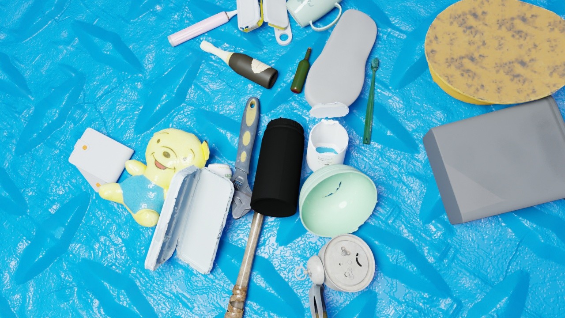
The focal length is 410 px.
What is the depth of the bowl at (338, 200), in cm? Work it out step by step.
Edges: (298, 200), (377, 200)
True span: about 14.9 cm
Span in pixels = 377 - 298 = 79 px
Distance from the camera = focal length * true span / span in pixels = 410 * 14.9 / 79 = 77.3 cm
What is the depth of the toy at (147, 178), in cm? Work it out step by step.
Edges: (193, 133), (128, 210)
True span: about 20.6 cm
Span in pixels = sqrt((193 - 128)^2 + (210 - 133)^2) = 101 px
Distance from the camera = focal length * true span / span in pixels = 410 * 20.6 / 101 = 83.6 cm
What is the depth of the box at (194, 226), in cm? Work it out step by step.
Edges: (186, 167), (155, 269)
True span: about 20.2 cm
Span in pixels = sqrt((186 - 155)^2 + (269 - 167)^2) = 107 px
Distance from the camera = focal length * true span / span in pixels = 410 * 20.2 / 107 = 77.4 cm
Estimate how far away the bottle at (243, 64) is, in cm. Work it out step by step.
Edges: (201, 42), (275, 81)
True span: about 18.2 cm
Span in pixels = sqrt((275 - 201)^2 + (81 - 42)^2) = 84 px
Distance from the camera = focal length * true span / span in pixels = 410 * 18.2 / 84 = 88.8 cm
